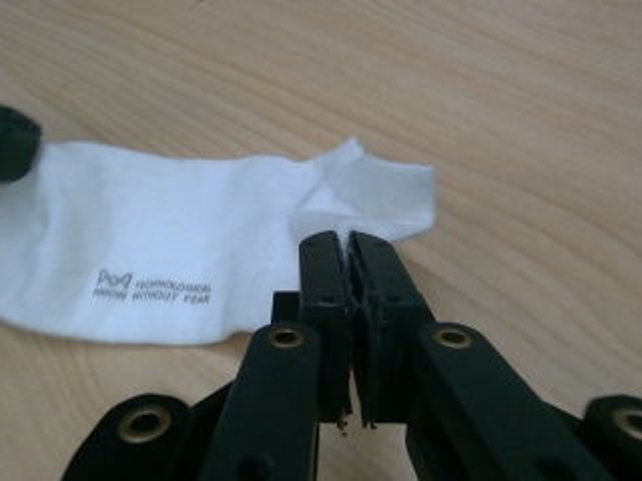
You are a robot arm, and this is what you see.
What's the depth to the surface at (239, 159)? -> Estimated at 17.7 cm.
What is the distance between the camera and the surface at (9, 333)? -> The surface at (9, 333) sits about 15.0 cm away.
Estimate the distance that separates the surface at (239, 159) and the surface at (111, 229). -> Roughly 5.7 cm.
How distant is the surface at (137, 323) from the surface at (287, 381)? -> It comes to 10.1 cm.
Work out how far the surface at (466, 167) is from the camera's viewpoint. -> It's about 16.9 cm away.
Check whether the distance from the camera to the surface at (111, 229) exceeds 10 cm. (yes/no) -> Yes.
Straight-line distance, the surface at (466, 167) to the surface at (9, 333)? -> Straight line: 17.9 cm.
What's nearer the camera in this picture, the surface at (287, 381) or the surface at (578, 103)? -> The surface at (287, 381), by the look of it.
